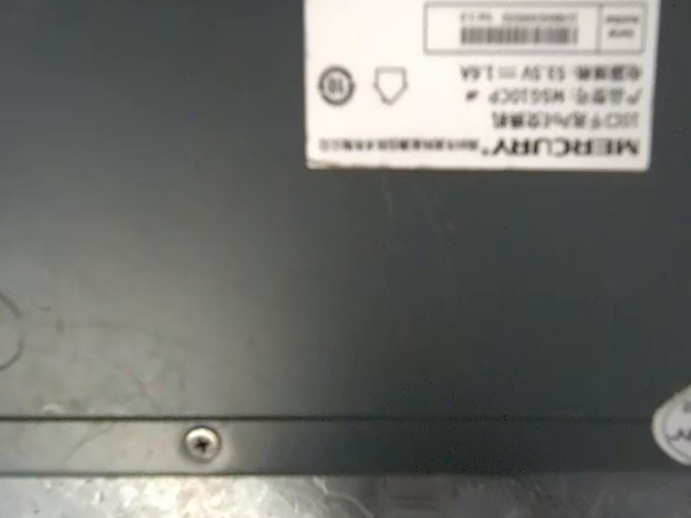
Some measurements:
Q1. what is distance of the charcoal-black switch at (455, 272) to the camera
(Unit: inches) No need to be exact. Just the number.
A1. 3

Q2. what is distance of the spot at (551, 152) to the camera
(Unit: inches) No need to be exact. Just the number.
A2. 3

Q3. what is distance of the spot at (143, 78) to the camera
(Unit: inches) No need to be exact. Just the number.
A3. 3

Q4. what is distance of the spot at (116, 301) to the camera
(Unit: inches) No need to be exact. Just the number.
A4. 3

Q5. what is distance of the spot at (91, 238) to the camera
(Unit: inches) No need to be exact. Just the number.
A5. 3

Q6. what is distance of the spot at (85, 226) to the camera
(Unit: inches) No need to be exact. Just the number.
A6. 3

